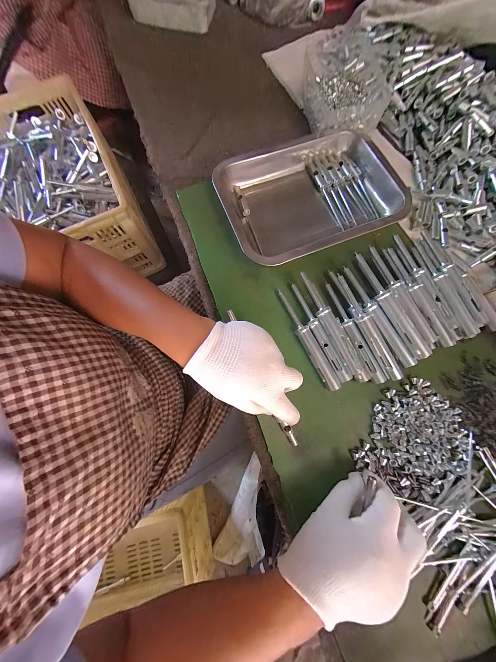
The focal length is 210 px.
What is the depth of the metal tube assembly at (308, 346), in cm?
28.0
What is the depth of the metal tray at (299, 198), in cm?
31.8
